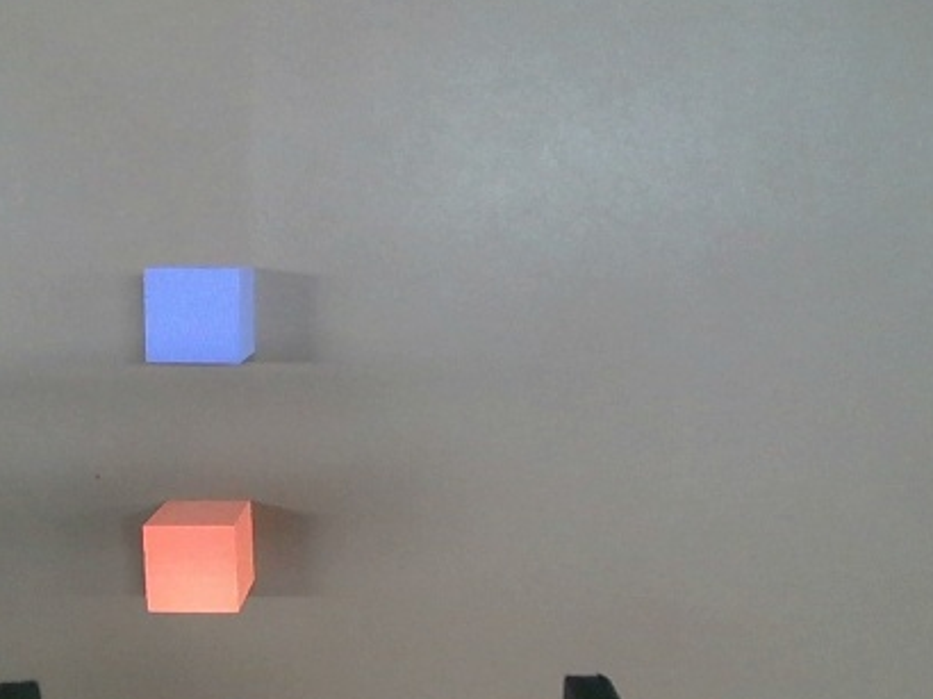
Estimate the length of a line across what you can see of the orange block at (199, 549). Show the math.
Physical span ≈ 7.4 cm
Opposite edges: (199, 502), (199, 611)
Apparent span = 611 − 502 = 109 px
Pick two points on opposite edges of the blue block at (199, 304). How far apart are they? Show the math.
Physical span ≈ 6.0 cm
Opposite edges: (199, 267), (199, 363)
Apparent span = 363 − 267 = 96 px
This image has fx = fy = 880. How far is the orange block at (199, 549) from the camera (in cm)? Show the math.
Distance = focal length × physical span / apparent span = 880 × 7.4 / 109 = 59.7 cm
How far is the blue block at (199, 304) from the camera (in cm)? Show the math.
Distance = focal length × physical span / apparent span = 880 × 6.0 / 96 = 55.0 cm
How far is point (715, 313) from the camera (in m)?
0.60
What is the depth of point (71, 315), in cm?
62.2
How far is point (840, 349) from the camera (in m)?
0.59
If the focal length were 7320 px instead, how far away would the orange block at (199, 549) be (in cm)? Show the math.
Distance = focal length × physical span / apparent span = 7320 × 7.4 / 109 = 497.0 cm
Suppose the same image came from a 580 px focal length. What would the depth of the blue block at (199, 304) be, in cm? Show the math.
Distance = focal length × physical span / apparent span = 580 × 6.0 / 96 = 36.2 cm
